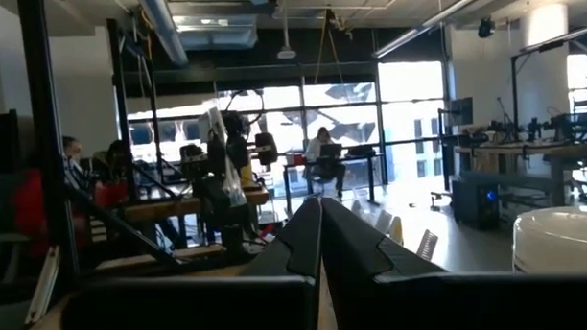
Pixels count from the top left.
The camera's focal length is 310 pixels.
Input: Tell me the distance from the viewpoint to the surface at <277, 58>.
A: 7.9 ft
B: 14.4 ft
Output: B
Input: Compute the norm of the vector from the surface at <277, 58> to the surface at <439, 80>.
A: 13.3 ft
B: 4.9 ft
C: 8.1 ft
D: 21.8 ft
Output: C
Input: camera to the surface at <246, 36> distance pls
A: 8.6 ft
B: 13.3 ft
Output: B
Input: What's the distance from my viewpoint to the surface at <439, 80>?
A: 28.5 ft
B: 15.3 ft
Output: B
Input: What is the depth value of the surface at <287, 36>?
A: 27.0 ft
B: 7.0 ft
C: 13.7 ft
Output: C
